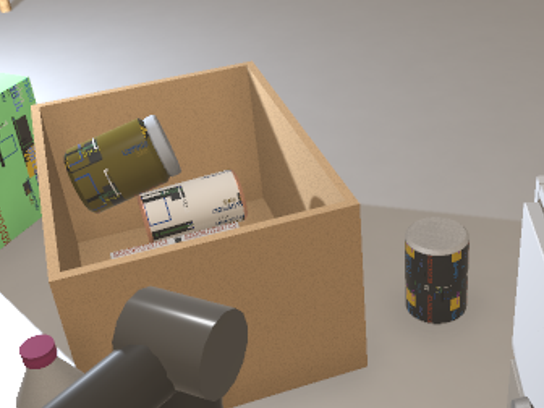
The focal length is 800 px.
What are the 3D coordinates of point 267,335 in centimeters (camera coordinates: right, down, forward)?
(-0.4, 13.7, 83.8)

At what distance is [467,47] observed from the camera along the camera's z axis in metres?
1.64

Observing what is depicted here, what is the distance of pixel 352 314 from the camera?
0.86 meters

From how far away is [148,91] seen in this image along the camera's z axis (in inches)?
42.61

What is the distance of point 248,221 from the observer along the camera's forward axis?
1.17 m

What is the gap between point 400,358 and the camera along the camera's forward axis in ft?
2.98

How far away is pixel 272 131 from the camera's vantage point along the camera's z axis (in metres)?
1.04

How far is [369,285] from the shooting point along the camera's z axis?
3.360 feet

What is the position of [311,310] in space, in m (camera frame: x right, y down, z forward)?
(0.042, 0.110, 0.838)

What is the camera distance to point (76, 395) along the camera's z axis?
1.570ft

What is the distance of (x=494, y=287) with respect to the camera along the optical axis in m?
1.00
